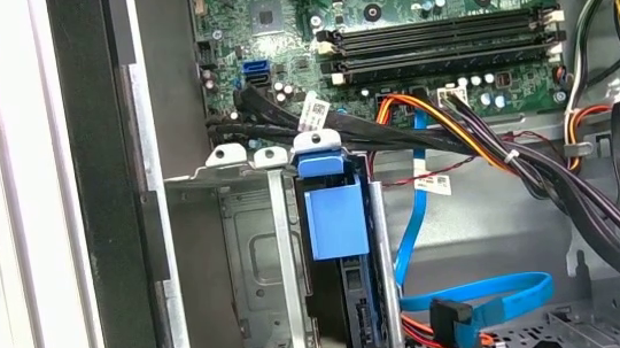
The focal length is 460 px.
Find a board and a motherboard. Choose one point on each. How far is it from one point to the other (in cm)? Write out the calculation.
Board: pixel (254, 22), depth ~ 30.5 cm
Motherboard: pixel (354, 13), depth ~ 30.6 cm
Gap across the image ~ 6.7 cm
Depth gap = 30.6 - 30.5 = 0.1 cm
Straight-line distance = sqrt(gap across the image**2 + depth gap**2) = sqrt(6.7**2 + 0.1**2) = 6.7 cm
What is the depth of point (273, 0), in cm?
30.5
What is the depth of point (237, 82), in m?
0.303
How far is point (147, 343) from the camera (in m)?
0.155
